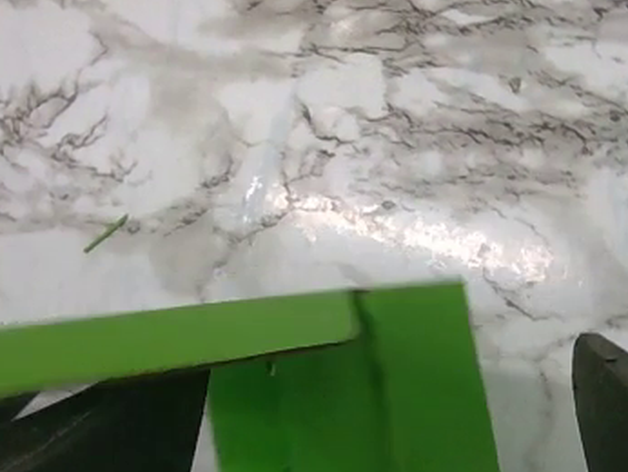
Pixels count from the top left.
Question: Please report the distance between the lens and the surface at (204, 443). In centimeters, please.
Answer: 30.8

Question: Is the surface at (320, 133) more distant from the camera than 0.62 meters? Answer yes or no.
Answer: No.

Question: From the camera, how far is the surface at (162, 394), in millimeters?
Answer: 128

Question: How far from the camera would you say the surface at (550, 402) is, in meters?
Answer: 0.249

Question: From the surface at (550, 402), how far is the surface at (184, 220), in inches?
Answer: 7.1

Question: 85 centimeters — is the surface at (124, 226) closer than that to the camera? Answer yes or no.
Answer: Yes.

